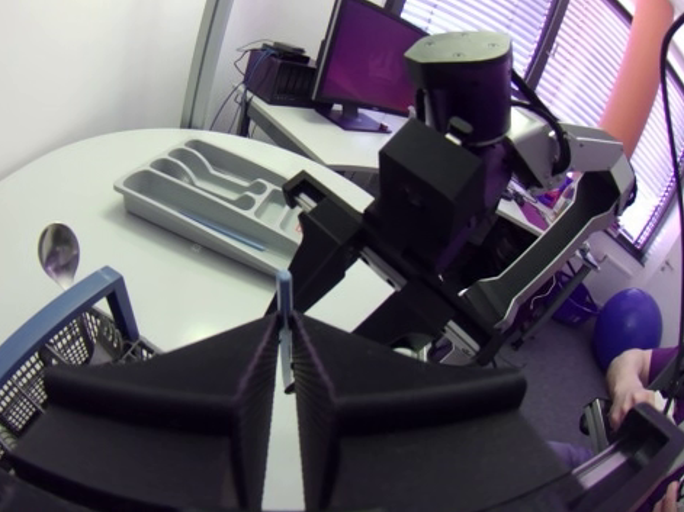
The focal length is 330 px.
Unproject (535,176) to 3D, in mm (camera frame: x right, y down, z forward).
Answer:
(133, -50, 191)

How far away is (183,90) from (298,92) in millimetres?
489

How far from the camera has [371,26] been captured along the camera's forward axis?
1047 mm

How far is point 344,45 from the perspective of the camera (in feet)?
3.414

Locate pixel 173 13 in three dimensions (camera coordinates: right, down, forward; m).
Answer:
(-0.510, -0.788, 0.744)

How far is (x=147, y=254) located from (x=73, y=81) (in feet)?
1.760

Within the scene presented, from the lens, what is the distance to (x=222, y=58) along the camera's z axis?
1172 mm

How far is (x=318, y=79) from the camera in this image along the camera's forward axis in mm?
1080

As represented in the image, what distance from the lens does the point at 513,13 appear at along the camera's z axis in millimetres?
1681

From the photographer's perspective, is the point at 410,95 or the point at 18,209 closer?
the point at 18,209

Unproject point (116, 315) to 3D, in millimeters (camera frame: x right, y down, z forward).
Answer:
(-167, 49, 204)

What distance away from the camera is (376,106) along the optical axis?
1353 mm

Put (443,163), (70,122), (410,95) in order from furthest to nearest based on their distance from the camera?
1. (410,95)
2. (70,122)
3. (443,163)

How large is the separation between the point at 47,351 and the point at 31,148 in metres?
0.631

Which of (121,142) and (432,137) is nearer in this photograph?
(432,137)

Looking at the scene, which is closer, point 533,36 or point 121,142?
point 121,142

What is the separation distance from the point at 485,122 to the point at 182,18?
1.144m

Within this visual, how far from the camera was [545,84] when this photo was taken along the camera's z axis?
1901mm

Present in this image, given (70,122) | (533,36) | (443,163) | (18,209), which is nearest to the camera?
(443,163)

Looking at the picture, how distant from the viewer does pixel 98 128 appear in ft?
2.267

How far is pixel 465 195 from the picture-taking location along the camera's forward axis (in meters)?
0.133

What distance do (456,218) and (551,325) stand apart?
2.757 m

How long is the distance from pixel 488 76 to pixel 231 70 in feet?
4.901
